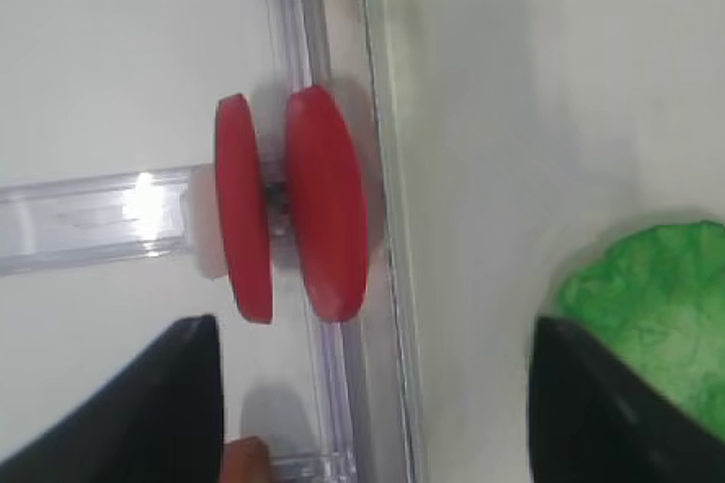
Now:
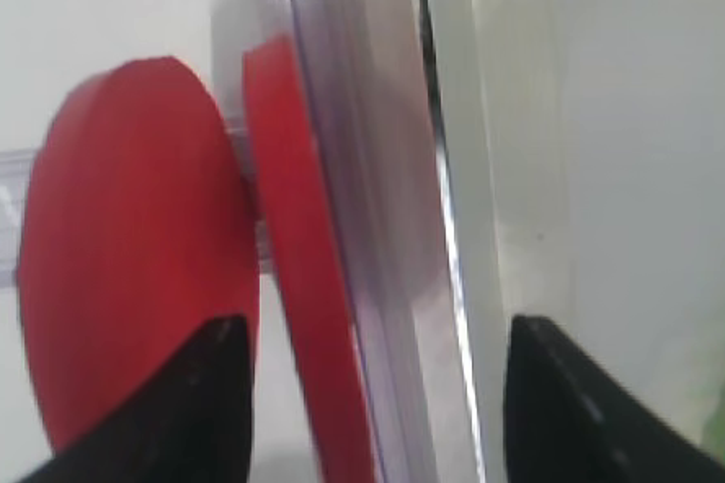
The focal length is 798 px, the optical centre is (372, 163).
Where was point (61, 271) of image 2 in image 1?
[231, 165]
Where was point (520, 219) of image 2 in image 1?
[416, 217]
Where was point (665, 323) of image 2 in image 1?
[497, 280]
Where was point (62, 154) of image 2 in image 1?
[225, 122]
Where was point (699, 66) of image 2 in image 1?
[504, 130]
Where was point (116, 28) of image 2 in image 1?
[196, 102]
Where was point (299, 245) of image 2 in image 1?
[337, 155]
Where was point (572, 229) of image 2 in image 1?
[444, 222]
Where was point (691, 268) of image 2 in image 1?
[508, 245]
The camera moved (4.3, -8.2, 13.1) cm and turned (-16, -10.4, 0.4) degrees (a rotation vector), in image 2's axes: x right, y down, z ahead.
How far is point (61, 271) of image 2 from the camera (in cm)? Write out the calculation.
Match in image 1: (231, 165)
Lens distortion: small
With the camera's turn undone = (231, 165) rotated by (16, 10.4, -0.4) degrees = (375, -62)
Disparity in y = -62 − 271 = -333 px
Pixels from centre = -62 − 163 = -225 px
Depth = (focal length × move down − pixels from centre × move ahead) ÷ disparity = (798 × (-8.2) − (-225) × 13.1) ÷ (-333) = (-6543.6 − (-2947.5)) ÷ (-333) = -3596.1 ÷ (-333) = 10.8 cm
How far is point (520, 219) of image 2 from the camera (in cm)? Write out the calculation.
Match in image 1: (416, 217)
Lens distortion: small
With the camera's turn undone = (416, 217) rotated by (16, 10.4, -0.4) degrees = (567, -12)
Disparity in y = -12 − 219 = -231 px
Pixels from centre = -12 − 163 = -175 px
Depth = (focal length × move down − pixels from centre × move ahead) ÷ disparity = (798 × (-8.2) − (-175) × 13.1) ÷ (-231) = (-6543.6 − (-2292.5)) ÷ (-231) = -4251.1 ÷ (-231) = 18.4 cm
